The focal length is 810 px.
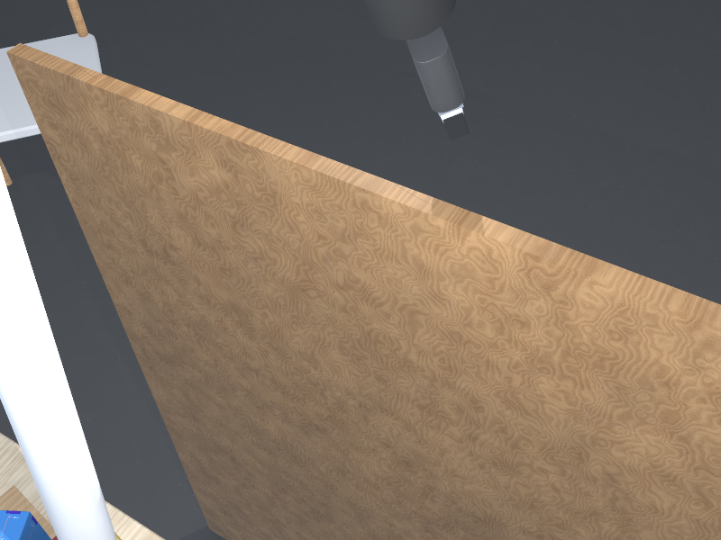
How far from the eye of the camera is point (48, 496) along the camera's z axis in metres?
0.598

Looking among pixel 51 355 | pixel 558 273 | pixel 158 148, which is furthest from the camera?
pixel 158 148

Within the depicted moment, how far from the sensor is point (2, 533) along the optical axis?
82.8cm

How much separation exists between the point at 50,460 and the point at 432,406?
449 mm

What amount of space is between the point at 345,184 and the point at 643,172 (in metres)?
2.027

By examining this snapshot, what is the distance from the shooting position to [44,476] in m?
0.579

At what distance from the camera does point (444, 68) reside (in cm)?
64.5

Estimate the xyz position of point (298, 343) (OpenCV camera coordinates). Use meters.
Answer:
(-0.075, 0.089, 0.974)

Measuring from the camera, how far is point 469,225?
676 mm

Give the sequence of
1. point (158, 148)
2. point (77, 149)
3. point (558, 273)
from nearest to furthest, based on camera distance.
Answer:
point (558, 273) < point (158, 148) < point (77, 149)

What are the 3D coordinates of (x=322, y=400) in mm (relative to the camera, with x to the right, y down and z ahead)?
(-50, 170, 1046)

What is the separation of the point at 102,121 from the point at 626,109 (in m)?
2.242

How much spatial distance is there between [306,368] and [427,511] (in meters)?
0.276

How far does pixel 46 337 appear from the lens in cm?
50.6

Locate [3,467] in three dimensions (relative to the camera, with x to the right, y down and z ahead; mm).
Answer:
(-434, 240, 979)

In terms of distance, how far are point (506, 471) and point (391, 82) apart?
7.192ft

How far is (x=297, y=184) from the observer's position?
0.760 metres

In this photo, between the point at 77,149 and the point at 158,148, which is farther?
the point at 77,149

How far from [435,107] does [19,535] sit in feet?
1.965

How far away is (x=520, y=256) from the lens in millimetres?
662

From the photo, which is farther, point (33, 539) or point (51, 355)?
point (33, 539)

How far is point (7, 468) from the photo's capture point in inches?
38.51

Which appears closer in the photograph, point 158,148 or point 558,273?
point 558,273
